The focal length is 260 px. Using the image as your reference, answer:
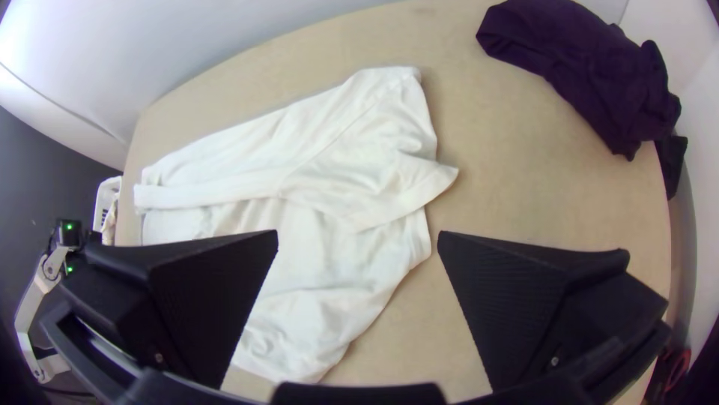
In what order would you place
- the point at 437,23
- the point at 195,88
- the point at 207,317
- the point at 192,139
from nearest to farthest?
the point at 207,317
the point at 437,23
the point at 192,139
the point at 195,88

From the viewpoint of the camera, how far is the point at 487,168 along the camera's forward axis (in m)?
0.25

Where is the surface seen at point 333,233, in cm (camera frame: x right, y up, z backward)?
(-2.9, -6.7, -27.3)

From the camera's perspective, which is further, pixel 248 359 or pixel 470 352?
pixel 248 359

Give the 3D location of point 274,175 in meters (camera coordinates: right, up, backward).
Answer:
(-0.113, -0.004, -0.326)

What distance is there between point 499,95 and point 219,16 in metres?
0.52

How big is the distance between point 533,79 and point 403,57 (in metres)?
0.18

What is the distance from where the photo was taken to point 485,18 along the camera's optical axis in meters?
0.27

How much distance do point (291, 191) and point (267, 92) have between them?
187 mm

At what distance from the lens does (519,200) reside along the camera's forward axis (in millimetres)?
225

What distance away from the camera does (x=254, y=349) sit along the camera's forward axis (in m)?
0.26

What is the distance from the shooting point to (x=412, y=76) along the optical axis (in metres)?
0.29

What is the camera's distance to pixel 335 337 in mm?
239

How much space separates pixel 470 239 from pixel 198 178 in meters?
0.44

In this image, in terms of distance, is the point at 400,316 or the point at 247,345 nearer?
the point at 400,316

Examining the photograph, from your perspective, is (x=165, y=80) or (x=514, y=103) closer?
(x=514, y=103)

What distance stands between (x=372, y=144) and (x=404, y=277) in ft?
0.48

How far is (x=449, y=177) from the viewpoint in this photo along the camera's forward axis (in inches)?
9.46

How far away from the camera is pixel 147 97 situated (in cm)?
56.8

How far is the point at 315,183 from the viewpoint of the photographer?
299 mm

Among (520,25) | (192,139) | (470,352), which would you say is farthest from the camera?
(192,139)

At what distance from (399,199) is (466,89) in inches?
6.18

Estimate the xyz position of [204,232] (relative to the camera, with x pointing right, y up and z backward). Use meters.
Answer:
(-0.242, -0.094, -0.342)
